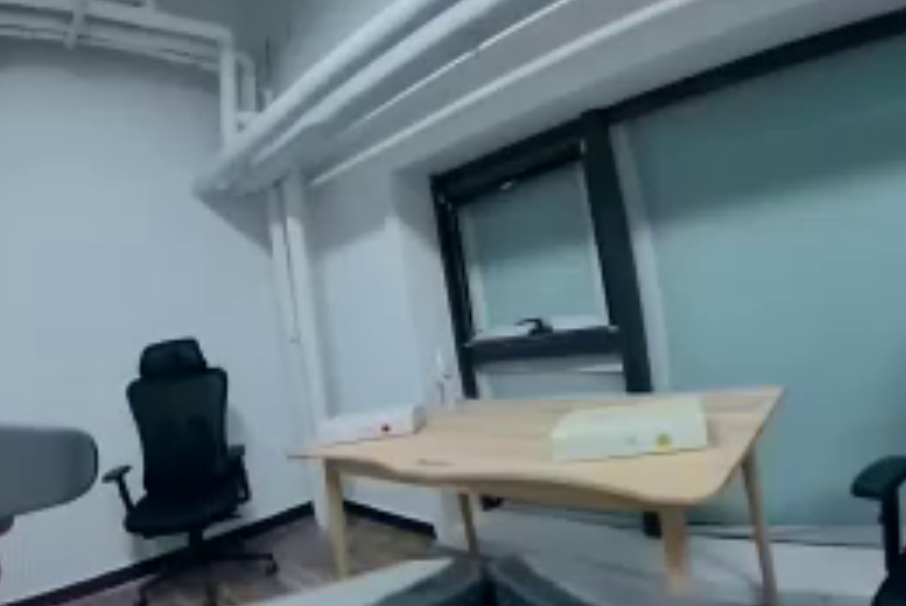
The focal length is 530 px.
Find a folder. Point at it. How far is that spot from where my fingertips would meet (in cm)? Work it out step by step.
Where the fingertips would meet: at (451, 549), depth: about 10.7 cm
Folder: at (627, 429), depth: about 106.2 cm
Ahead = object depth - fingertip depth = 106.2 - 10.7 = 95.5 cm
Right of the fingertips: about 30.6 cm
Down from the fingertips: about 21.5 cm
Straight-line distance = sqrt(ahead^2 + right^2 + down^2) = sqrt(95.5^2 + 30.6^2 + 21.5^2) = 102.6 cm
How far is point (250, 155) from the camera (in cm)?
241.0
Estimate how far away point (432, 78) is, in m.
2.033
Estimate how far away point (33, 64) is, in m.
2.137
